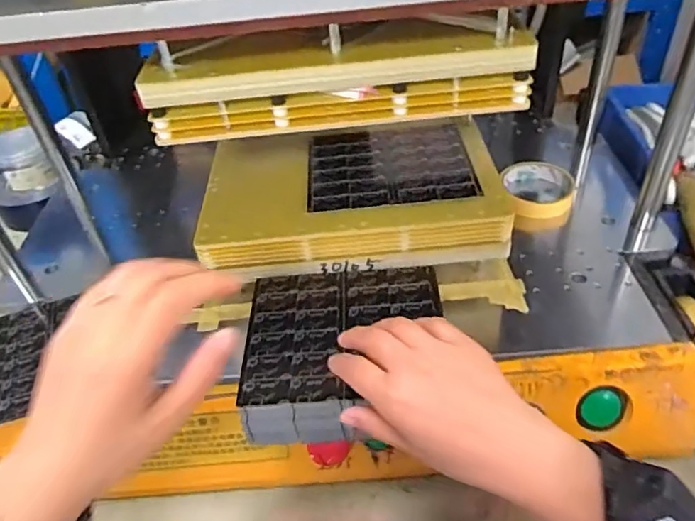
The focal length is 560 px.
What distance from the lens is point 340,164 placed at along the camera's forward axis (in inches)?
22.71

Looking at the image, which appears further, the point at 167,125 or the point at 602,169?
the point at 602,169

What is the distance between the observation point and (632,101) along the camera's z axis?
0.729m

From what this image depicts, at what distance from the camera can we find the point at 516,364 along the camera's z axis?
1.599ft

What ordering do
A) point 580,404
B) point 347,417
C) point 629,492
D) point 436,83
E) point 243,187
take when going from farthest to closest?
point 243,187 > point 580,404 > point 436,83 > point 347,417 > point 629,492

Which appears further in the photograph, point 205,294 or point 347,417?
point 347,417

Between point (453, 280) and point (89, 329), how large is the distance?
1.179 ft

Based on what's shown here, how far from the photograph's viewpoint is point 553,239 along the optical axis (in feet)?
2.858

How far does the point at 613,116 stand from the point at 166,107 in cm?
57.1

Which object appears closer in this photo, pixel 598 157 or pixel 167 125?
pixel 167 125

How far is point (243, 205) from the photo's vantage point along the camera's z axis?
548mm

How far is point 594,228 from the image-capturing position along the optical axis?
30.64 inches

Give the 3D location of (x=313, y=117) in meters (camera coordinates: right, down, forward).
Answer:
(-0.026, -0.111, 0.437)

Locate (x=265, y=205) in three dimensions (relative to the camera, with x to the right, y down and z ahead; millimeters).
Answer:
(-79, -53, 544)

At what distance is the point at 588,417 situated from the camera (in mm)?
501

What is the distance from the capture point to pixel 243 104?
43.2 cm

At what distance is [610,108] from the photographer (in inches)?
28.53

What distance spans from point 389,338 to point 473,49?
220mm

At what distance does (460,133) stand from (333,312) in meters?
0.252

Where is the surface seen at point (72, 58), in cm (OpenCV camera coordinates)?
(-34.0, -25.0, 69.9)

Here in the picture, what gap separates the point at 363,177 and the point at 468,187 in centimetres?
10.4

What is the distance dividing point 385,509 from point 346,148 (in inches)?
13.90

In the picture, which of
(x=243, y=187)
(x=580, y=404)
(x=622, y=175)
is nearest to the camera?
(x=580, y=404)
